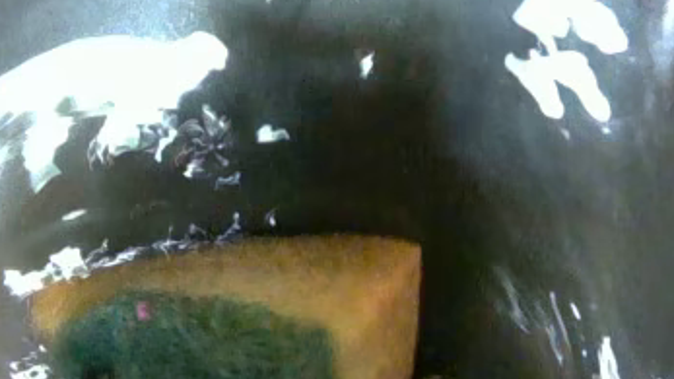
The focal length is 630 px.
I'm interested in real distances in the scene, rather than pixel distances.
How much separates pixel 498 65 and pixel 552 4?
11 mm

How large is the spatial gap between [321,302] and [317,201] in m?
0.021

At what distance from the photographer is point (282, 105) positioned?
0.294ft

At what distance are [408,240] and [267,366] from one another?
3.0 cm

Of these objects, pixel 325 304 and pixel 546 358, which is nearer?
pixel 325 304

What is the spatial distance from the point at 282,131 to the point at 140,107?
0.021 metres

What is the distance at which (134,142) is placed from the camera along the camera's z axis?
0.292 ft

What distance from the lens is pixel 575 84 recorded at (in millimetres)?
91

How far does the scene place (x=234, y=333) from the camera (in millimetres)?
73

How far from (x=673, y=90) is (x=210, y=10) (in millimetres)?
65

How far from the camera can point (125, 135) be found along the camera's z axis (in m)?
0.089

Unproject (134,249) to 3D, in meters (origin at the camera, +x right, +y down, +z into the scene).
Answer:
(-0.030, 0.009, 0.090)

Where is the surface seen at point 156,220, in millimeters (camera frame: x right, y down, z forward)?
(-27, 5, 91)

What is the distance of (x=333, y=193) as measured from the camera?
9.2 cm

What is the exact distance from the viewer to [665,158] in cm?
9.3

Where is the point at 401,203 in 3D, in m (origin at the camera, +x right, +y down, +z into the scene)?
(0.009, 0.002, 0.092)

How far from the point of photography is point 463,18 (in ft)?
0.292

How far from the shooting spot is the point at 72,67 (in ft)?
0.285
